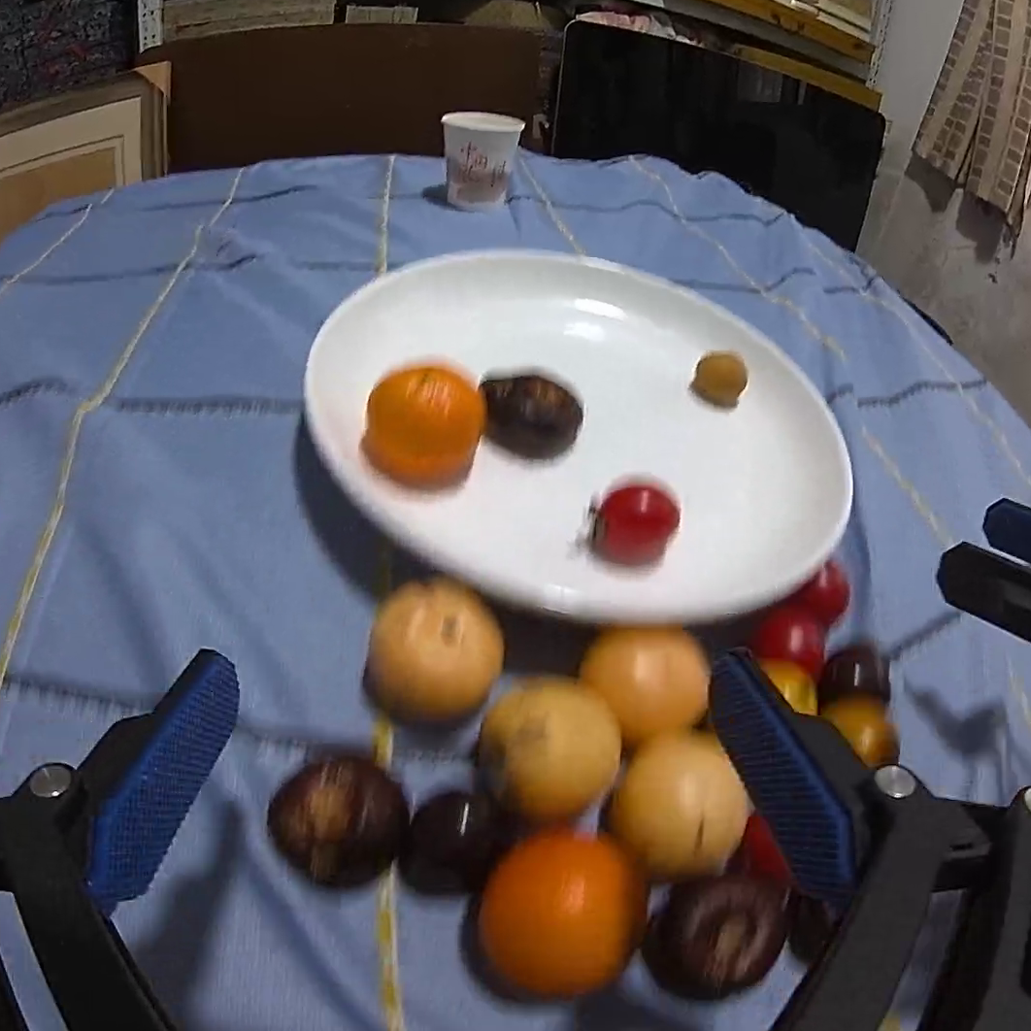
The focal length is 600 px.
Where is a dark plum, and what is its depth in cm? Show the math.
Position in the image: (532, 415)
Endpoints: (529, 374), (536, 458)
Apparent size = √((536 - 529)² + (458 - 374)²) = 84 px
True size ≈ 3.7 cm
Distance from the camera = focal length × true size / apparent size = 600 × 3.7 / 84 = 26.4 cm
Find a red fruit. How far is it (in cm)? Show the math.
Position in the image: (637, 521)
Endpoints: (611, 563), (656, 485)
Apparent size = √((656 - 611)² + (563 - 485)²) = 90 px
True size ≈ 3.4 cm
Distance from the camera = focal length × true size / apparent size = 600 × 3.4 / 90 = 22.7 cm
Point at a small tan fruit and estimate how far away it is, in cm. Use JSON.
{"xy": [719, 379], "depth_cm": 29.8}
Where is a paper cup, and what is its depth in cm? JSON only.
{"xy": [479, 160], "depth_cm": 45.6}
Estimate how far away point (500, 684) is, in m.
0.194
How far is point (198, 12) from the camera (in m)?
0.885
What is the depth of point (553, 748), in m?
0.146
